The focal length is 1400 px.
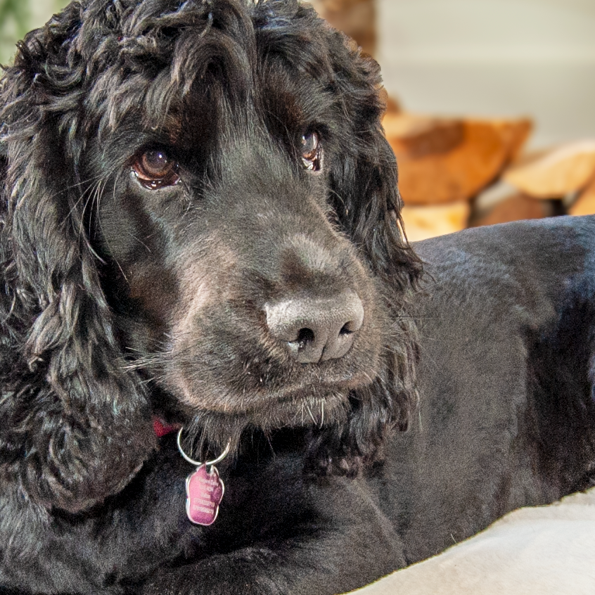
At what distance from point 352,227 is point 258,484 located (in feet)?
1.22

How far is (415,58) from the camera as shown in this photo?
17.8 ft

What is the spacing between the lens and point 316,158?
1753mm

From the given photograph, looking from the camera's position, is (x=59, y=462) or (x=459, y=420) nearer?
(x=59, y=462)

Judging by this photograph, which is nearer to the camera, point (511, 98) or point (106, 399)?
point (106, 399)

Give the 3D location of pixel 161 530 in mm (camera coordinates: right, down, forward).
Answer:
(-171, 292, 1745)

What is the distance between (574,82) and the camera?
571 centimetres

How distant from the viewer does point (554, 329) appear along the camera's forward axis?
7.56 feet

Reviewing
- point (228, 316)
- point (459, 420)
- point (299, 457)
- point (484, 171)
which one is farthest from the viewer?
point (484, 171)

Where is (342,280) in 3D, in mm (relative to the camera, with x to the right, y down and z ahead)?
(49, -17, 1524)

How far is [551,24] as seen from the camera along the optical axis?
5646mm

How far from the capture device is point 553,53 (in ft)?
18.6

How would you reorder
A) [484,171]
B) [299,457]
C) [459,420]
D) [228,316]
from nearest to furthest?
1. [228,316]
2. [299,457]
3. [459,420]
4. [484,171]

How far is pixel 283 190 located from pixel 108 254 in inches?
8.9

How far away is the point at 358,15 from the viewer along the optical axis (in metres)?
4.67

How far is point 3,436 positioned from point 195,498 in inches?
9.7

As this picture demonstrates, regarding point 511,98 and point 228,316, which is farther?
point 511,98

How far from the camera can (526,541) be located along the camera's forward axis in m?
1.85

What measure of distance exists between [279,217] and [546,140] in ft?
14.2

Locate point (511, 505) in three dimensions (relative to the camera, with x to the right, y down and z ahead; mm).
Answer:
(332, 323, 2175)

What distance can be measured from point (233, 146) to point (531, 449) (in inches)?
33.8

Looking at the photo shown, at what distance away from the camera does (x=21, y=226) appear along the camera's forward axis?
5.32 feet

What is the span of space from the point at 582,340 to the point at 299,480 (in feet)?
2.45
